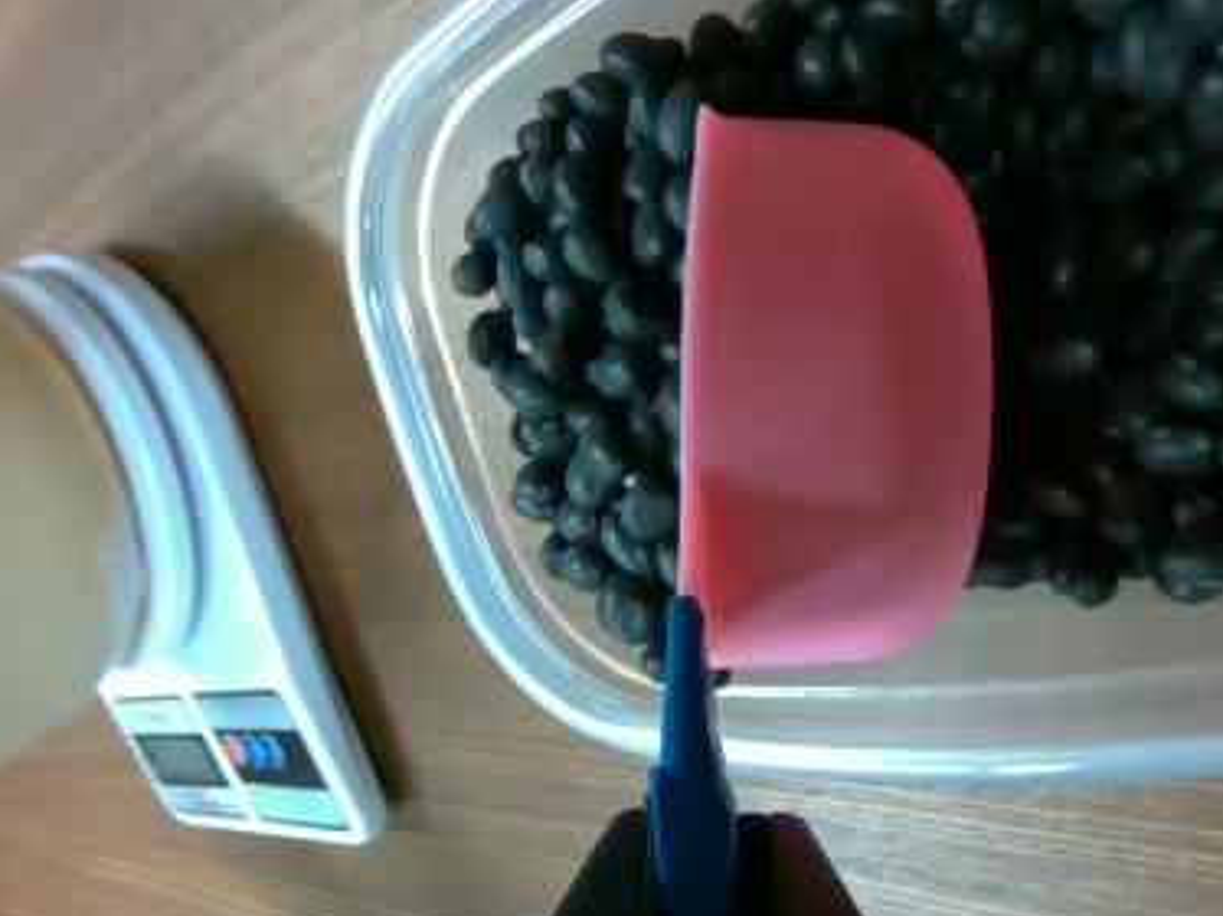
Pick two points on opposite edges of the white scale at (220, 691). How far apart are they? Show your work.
Real size ≈ 21.5 cm
Edge pixels: (51, 255), (277, 834)
Size in pixels = √((277 − 51)² + (834 − 255)²) = 622 px
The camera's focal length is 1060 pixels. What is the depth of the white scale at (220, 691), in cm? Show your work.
Depth = focal length × real size / size in pixels = 1060 × 21.5 / 622 = 36.6 cm
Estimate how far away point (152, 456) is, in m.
0.32
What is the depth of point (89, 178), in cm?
36.4
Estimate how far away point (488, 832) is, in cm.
33.5
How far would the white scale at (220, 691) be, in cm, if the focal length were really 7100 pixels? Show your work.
Depth = focal length × real size / size in pixels = 7100 × 21.5 / 622 = 245.4 cm
